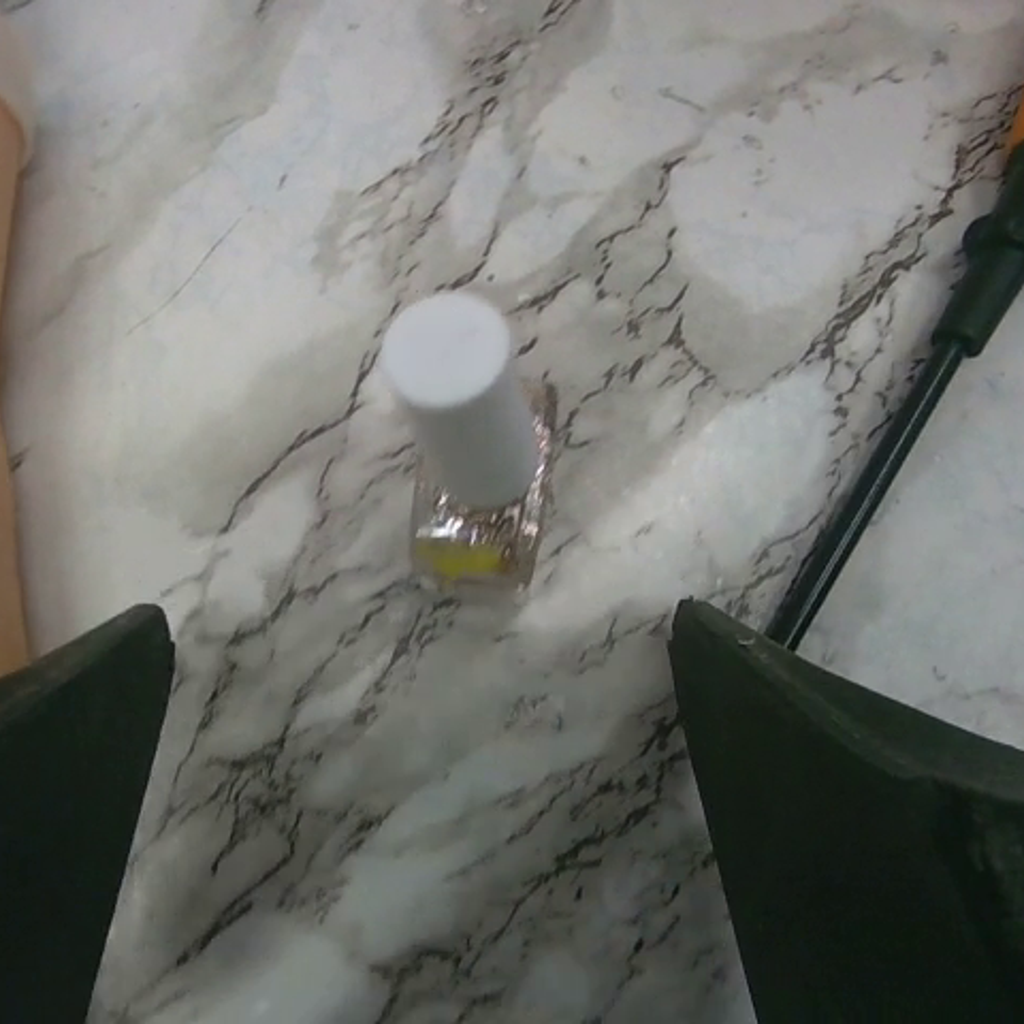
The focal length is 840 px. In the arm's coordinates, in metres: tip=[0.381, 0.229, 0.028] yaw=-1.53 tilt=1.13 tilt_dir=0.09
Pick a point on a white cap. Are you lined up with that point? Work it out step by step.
White cap: at (446, 346)
Spot straight below the gripper: (429, 634)
Offset right in the picture ≈ 0.011 m
Offset up in the picture ≈ 0.025 m
Picture right, in the arm's axes = (cos(yaw), sin(yaw)) = (cos(-1.53), sin(-1.53)) = (0.041, -0.999)
Picture up, in the arm's axes = (-sin(yaw), cos(yaw)) = (0.999, 0.041)
Move = offset right · picture right + offset up · picture up = 0.011 · (0.041, -0.999) + 0.025 · (0.999, 0.041) = (0.025, -0.010) m
Target = tip + move = (0.381, 0.229) + (0.025, -0.010) = (0.406, 0.219) m
Length of the move = √(0.025² + (-0.010)²) = 0.027 m
Lined up (within 0.02 m)? 0.027 ≥ 0.02, so no
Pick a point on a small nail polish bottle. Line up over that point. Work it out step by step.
Small nail polish bottle: at (481, 425)
Spot straight below the gripper: (429, 634)
Offset right in the picture ≈ 0.015 m
Offset up in the picture ≈ 0.017 m
Picture right, in the arm's axes = (cos(yaw), sin(yaw)) = (cos(-1.53), sin(-1.53)) = (0.041, -0.999)
Picture up, in the arm's axes = (-sin(yaw), cos(yaw)) = (0.999, 0.041)
Move = offset right · picture right + offset up · picture up = 0.015 · (0.041, -0.999) + 0.017 · (0.999, 0.041) = (0.018, -0.014) m
Target = tip + move = (0.381, 0.229) + (0.018, -0.014) = (0.399, 0.215) m
Length of the move = √(0.018² + (-0.014)²) = 0.023 m
Lined up before moving (within 0.02 m)? 0.023 ≥ 0.02, so no
